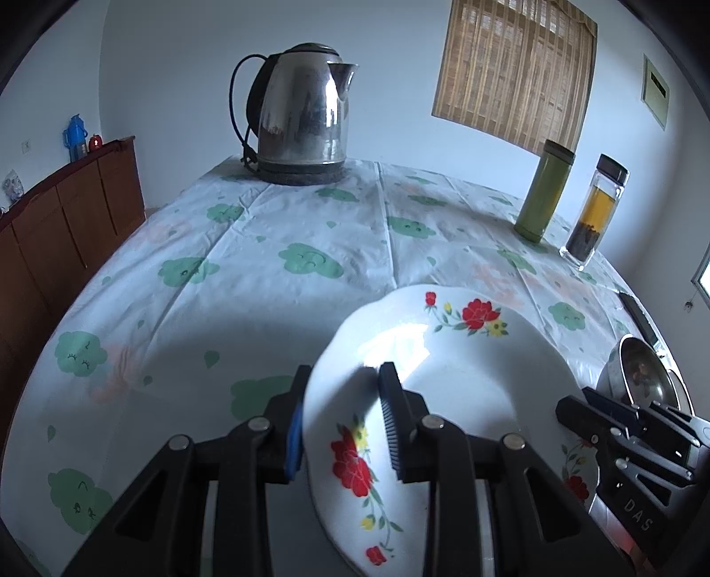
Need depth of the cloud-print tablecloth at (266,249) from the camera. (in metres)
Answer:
The camera is 0.256 m from the cloud-print tablecloth at (266,249).
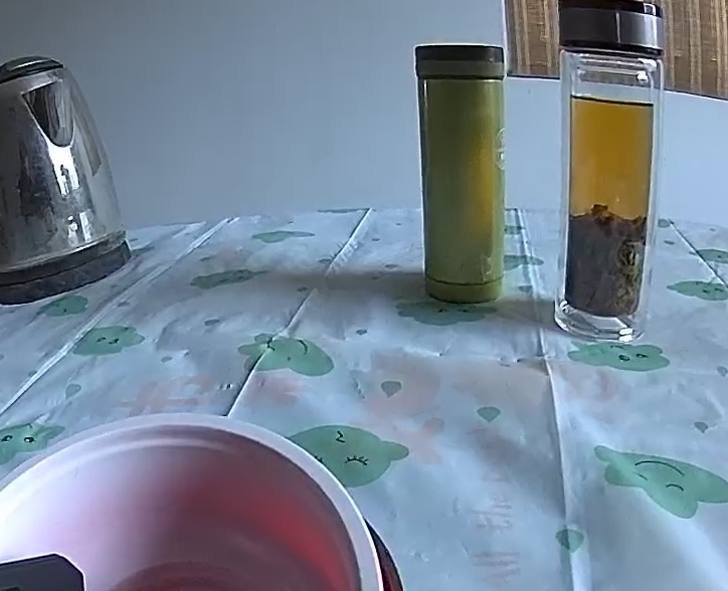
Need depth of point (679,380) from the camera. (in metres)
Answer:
The camera is 0.326 m from point (679,380).
